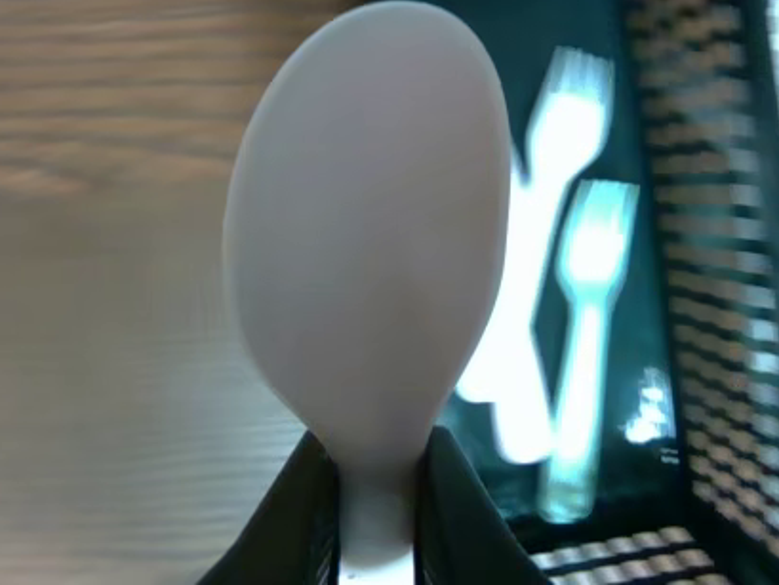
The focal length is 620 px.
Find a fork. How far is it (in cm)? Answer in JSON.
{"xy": [595, 244], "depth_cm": 27.8}
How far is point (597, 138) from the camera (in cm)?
27.7
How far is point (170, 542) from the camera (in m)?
0.294
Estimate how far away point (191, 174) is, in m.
0.277
